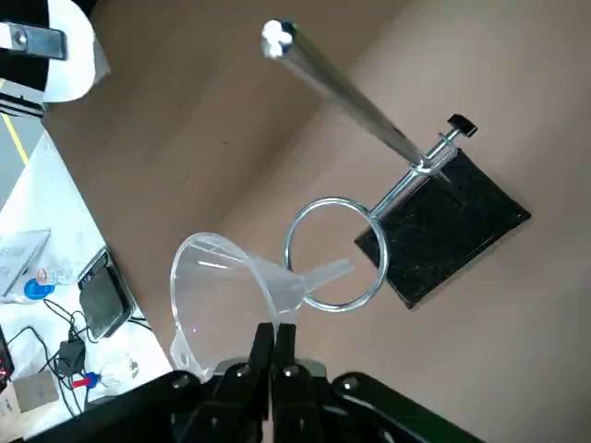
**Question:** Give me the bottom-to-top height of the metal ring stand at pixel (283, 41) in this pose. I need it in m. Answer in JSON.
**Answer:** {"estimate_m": 0.492}

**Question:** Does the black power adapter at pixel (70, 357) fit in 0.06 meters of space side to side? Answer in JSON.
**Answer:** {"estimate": false}

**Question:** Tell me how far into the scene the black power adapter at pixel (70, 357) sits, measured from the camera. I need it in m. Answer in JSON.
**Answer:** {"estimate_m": 0.933}

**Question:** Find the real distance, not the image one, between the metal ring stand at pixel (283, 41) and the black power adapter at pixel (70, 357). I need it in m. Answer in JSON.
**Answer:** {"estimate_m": 1.108}

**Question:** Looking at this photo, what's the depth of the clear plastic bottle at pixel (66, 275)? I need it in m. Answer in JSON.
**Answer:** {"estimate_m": 0.996}

